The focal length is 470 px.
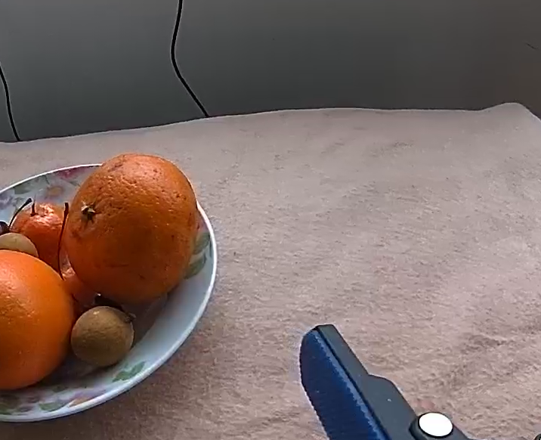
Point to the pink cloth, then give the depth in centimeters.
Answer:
(403, 257), 26.1 centimeters

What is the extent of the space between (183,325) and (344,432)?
12.0 cm

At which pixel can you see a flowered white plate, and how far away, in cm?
(184, 310), 20.7 cm

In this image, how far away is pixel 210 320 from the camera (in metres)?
0.234

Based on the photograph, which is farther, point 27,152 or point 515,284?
point 27,152

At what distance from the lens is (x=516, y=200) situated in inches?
11.46

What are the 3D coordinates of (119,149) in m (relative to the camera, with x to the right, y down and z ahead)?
(-0.121, -0.058, 0.361)

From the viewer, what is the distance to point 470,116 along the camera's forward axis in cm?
37.1

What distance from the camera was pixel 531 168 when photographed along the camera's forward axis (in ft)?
1.031

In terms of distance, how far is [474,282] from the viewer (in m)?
0.244

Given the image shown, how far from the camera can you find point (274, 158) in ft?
1.105

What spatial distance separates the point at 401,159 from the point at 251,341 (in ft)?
0.592

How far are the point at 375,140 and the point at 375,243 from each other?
0.109 m

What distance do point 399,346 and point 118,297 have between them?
137 mm

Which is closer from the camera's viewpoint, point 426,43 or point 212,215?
point 212,215

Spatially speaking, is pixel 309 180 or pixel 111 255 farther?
pixel 309 180

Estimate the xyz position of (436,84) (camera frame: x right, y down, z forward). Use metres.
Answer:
(0.204, -0.153, 0.513)

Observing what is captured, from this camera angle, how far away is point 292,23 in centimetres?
45.9

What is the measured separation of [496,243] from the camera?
0.264 meters
